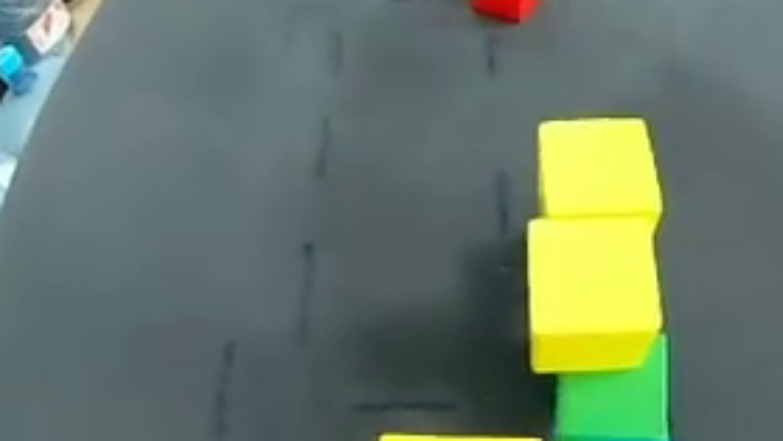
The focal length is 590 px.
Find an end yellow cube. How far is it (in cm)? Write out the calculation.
Location: (593, 164)
Edge pixels: (540, 171), (655, 171)
Size in pixels = 655 - 540 = 115 px
Real size ≈ 3.1 cm
Distance = focal length · real size / size in pixels = 590 · 3.1 / 115 = 15.9 cm
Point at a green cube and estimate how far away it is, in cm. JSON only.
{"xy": [601, 408], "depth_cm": 14.9}
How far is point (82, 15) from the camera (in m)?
1.67
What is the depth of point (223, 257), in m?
0.25
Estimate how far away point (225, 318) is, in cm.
23.9
